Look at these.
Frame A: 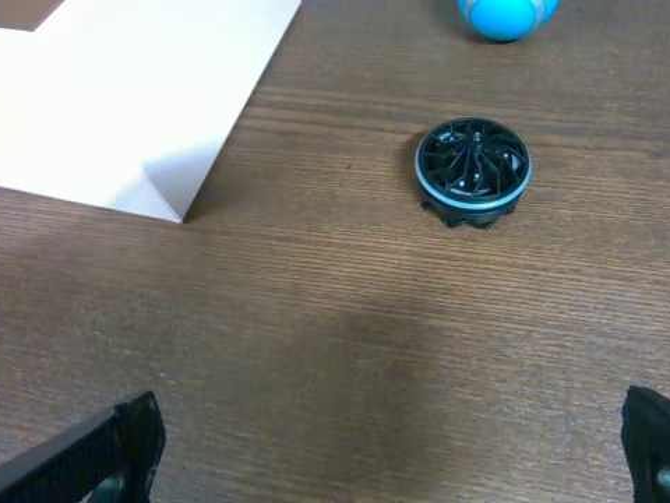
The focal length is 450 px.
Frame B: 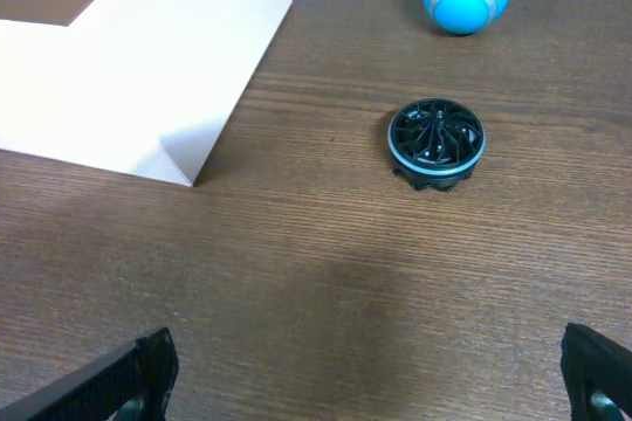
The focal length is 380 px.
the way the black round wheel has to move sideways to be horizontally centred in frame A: left.
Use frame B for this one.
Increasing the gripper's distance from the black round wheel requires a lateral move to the left.
